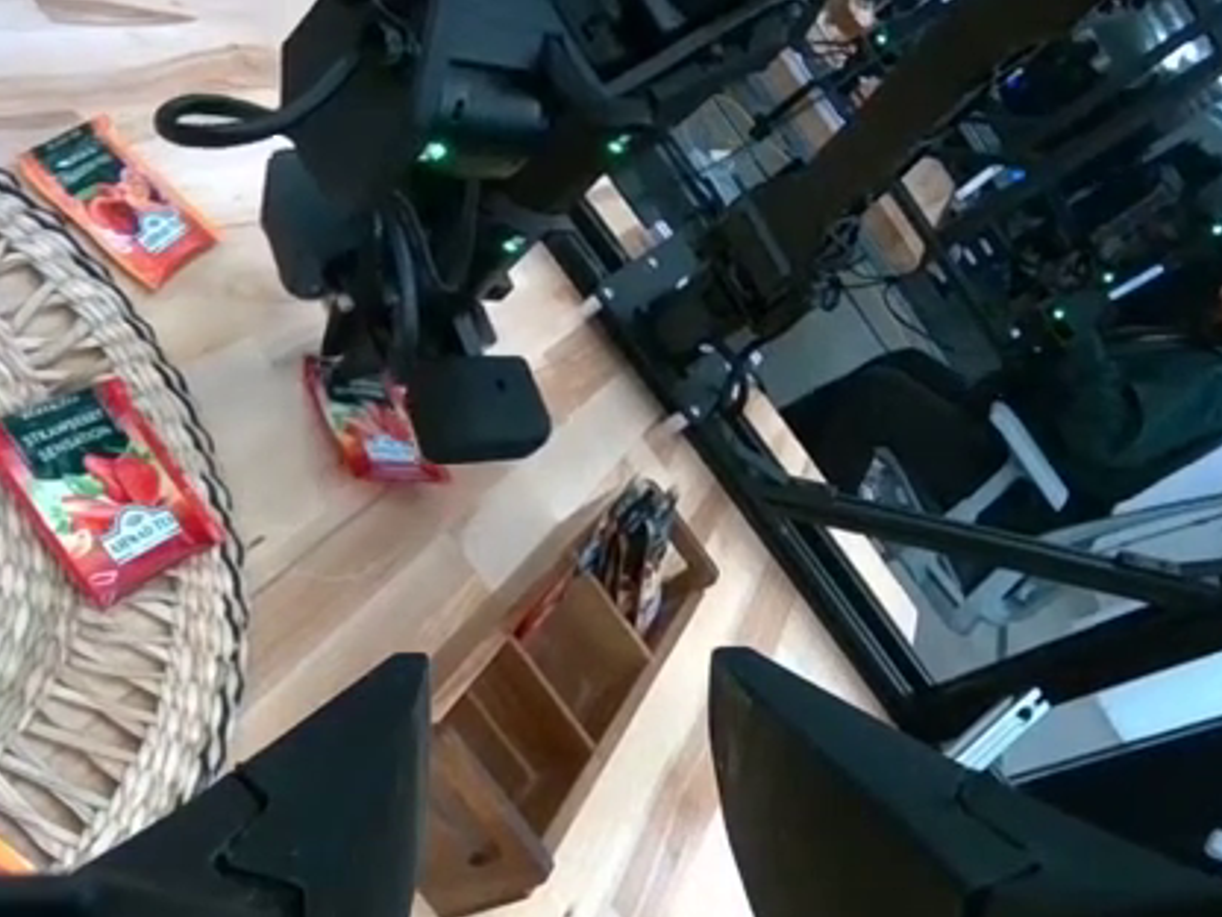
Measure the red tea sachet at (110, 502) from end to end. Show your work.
Physical size ~ 7.4 cm
Edges: (42, 403), (158, 573)
Apparent size = sqrt((158 - 42)**2 + (573 - 403)**2) = 206 px
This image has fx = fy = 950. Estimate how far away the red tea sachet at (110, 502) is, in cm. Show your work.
Depth = focal length * physical size / apparent size = 950 * 7.4 / 206 = 34.1 cm
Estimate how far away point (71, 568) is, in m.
0.324
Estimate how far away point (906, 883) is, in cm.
6.6
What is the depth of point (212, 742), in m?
0.337
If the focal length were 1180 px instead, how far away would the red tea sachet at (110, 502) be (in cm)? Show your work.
Depth = focal length * physical size / apparent size = 1180 * 7.4 / 206 = 42.4 cm
